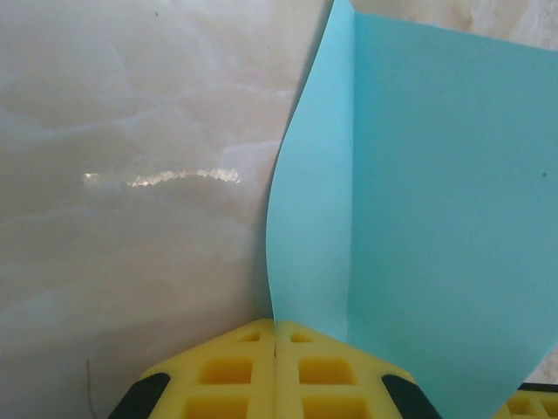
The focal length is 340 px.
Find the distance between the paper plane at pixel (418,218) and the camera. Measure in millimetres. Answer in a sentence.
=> The distance between the lens and the paper plane at pixel (418,218) is 96 mm.
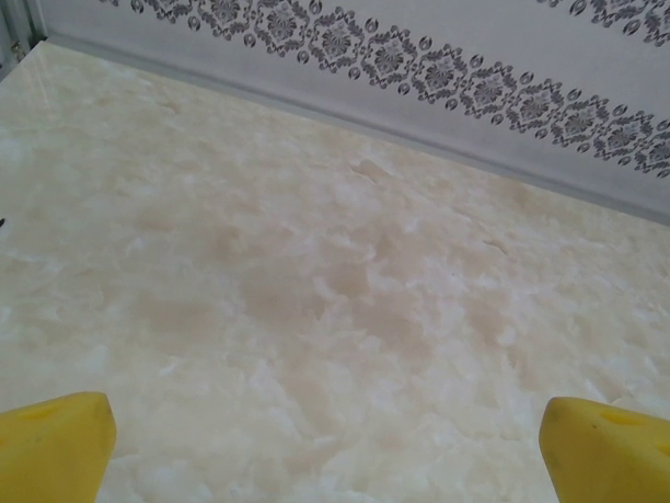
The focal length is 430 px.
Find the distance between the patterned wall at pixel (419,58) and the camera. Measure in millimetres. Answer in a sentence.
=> The distance between the lens and the patterned wall at pixel (419,58) is 471 mm.
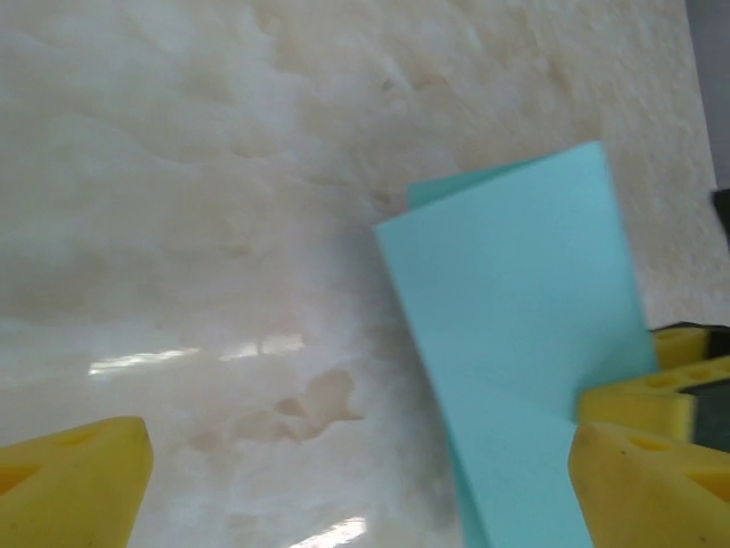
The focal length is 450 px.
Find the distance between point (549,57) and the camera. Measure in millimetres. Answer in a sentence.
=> The distance between the lens and point (549,57) is 355 mm.
